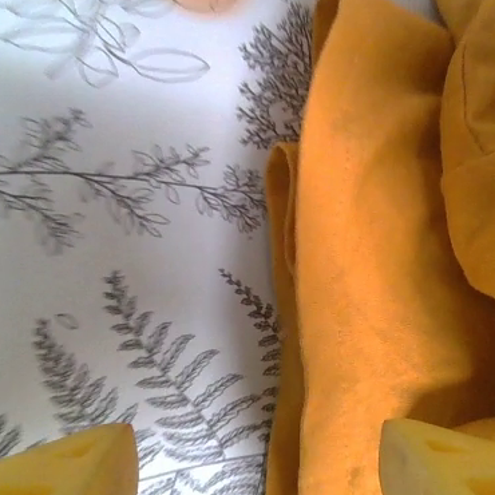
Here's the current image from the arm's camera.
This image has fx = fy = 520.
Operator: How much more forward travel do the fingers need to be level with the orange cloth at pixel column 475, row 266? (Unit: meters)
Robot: 0.051 meters or so.
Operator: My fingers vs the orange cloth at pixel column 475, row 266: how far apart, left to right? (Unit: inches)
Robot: Just about 2.2 inches to the right.
